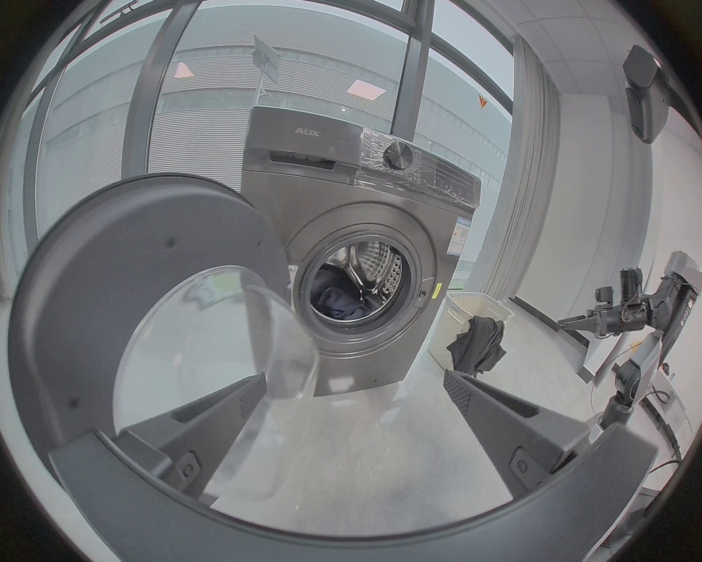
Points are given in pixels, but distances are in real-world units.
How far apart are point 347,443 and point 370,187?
0.728 meters

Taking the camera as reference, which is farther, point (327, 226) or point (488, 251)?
point (488, 251)

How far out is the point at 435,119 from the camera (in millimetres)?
983

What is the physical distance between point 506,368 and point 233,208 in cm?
144.3

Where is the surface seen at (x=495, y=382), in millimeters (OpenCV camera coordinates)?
(794, 559, 794)

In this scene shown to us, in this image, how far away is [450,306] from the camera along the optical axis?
32.68 inches

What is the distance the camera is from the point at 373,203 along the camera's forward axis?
38.4cm

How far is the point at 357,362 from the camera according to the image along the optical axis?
1.962 feet

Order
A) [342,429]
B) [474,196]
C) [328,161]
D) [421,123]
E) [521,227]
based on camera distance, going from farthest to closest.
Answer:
[521,227] > [421,123] > [342,429] > [474,196] > [328,161]

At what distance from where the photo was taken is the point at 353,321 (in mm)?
604

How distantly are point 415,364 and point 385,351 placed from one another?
1.245ft

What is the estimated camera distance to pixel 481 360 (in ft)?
2.657

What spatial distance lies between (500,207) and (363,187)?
1.602 metres

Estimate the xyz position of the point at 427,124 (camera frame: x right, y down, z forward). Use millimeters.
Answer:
(515, -1039, 988)

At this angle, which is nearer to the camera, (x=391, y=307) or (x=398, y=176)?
(x=398, y=176)

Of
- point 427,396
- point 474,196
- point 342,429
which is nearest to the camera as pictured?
point 474,196

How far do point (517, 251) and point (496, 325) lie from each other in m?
1.385

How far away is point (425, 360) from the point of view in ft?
2.955

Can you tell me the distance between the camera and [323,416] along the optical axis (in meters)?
0.574

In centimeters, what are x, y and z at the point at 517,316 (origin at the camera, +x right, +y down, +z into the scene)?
(176.6, 38.5, 158.1)

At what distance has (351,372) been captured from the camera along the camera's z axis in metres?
0.615

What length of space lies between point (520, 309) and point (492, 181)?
1520mm
